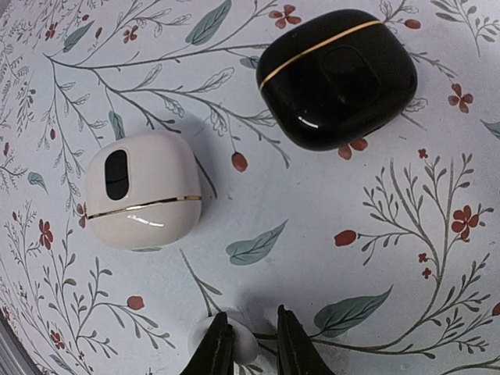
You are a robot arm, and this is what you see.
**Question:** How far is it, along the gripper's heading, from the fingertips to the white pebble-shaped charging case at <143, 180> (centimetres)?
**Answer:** ~1.8 cm

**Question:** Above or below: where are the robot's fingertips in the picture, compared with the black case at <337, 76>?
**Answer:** Below

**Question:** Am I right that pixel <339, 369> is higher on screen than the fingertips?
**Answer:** No

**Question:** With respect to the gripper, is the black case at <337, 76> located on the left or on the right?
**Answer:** Right

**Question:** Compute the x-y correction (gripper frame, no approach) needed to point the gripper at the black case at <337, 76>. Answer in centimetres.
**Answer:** Right 2.5 cm, up 8.6 cm

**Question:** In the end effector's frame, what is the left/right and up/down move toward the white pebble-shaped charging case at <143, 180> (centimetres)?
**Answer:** Left 3.9 cm, up 5.2 cm

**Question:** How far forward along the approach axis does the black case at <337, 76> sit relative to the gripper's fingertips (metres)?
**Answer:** ~0.018 m

